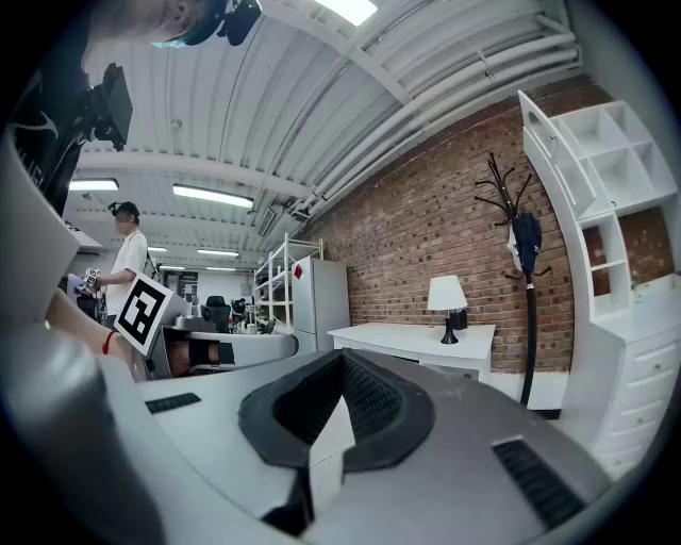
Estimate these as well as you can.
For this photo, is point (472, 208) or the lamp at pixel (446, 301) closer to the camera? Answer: The lamp at pixel (446, 301).
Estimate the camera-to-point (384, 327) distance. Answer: ~1.42 m.
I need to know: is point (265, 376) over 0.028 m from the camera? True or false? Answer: True.
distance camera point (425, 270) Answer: ~1.32 m.
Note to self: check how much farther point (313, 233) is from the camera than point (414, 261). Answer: ~1.59 m.
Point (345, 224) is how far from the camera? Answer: ~2.25 m.
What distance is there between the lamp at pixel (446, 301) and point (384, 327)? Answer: ~0.82 m.
